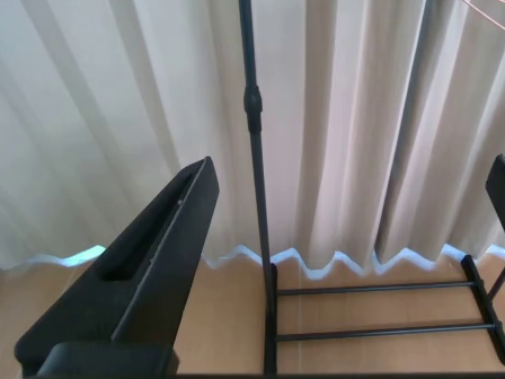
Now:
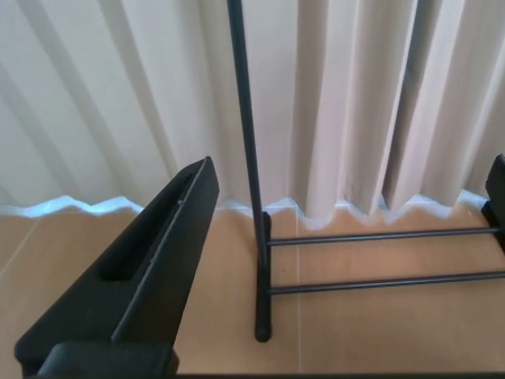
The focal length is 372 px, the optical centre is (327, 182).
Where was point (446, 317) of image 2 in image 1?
[425, 365]
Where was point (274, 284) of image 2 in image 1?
[279, 332]
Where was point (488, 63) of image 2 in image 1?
[462, 158]
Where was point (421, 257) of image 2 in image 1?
[406, 309]
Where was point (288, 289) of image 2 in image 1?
[291, 336]
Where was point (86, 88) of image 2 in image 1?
[126, 172]
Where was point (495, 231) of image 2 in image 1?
[471, 285]
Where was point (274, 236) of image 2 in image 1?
[279, 286]
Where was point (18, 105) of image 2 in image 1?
[69, 183]
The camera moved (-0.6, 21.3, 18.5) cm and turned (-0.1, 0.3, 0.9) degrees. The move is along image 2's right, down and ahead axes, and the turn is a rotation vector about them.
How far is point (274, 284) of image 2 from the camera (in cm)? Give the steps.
Same point in image 1: (279, 332)
Lens distortion: small
Corrected for the turn = (279, 332) rotated by (0.1, -0.3, -0.9) degrees = (279, 332)
Parallax in y = 332 - 284 = 48 px
Pixels from centre = 332 - 182 = 150 px
Depth = (focal length * move down - pixels from centre * move ahead) / parallax = (372 * 21.3 - 150 * 18.5) / 48 = (7923.6 - 2775) / 48 = 5148.6 / 48 = 107.3 cm
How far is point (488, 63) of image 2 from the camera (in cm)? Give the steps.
Same point in image 1: (462, 158)
Lens distortion: small
Corrected for the turn = (462, 158) rotated by (0.1, -0.3, -0.9) degrees = (459, 155)
Parallax in y = 155 - 63 = 92 px
Pixels from centre = 155 - 182 = -27 px
Depth = (focal length * move down - pixels from centre * move ahead) / parallax = (372 * 21.3 - (-27) * 18.5) / 92 = (7923.6 - (-499.5)) / 92 = 8423.1 / 92 = 91.6 cm
